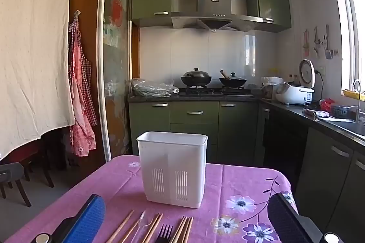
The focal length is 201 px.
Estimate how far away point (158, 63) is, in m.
2.252
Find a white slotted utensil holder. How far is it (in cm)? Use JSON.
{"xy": [174, 168], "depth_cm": 41.2}
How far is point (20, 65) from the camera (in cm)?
76.1
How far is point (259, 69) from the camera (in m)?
2.266
